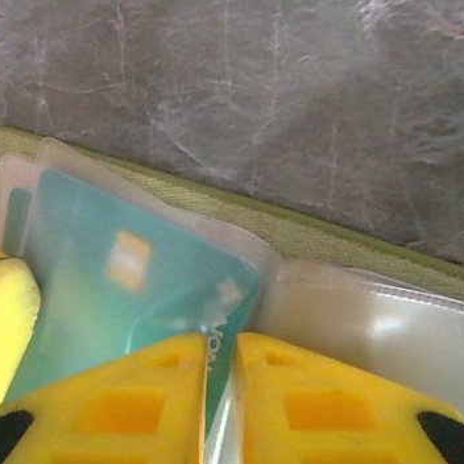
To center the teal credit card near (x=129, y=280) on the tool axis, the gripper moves 0.7 inches to the left and 0.3 inches up.
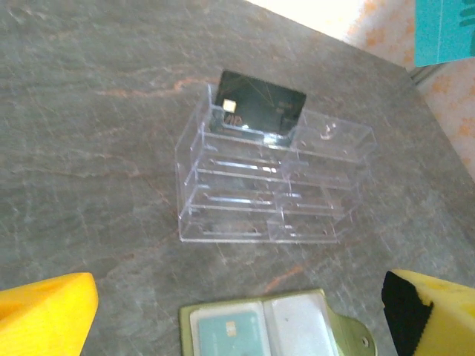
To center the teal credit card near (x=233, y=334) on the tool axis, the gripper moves 0.1 inches to the left and 5.8 inches down.
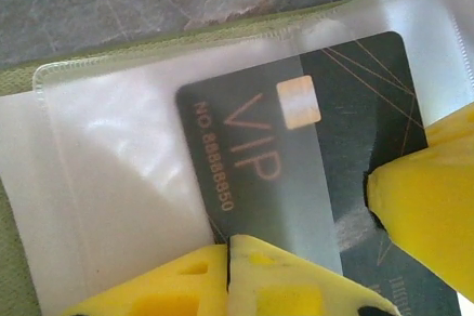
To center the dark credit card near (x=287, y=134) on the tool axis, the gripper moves 0.5 inches to the right and 0.9 inches up.
